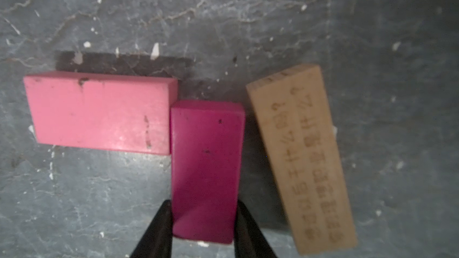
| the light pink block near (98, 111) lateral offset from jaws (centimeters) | left by 4.4 |
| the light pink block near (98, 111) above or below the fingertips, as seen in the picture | above |
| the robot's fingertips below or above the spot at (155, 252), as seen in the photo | above |
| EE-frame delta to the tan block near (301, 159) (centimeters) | right by 3.7, up by 3.8, back by 0.8 |
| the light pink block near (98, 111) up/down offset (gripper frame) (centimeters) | up by 5.3 |
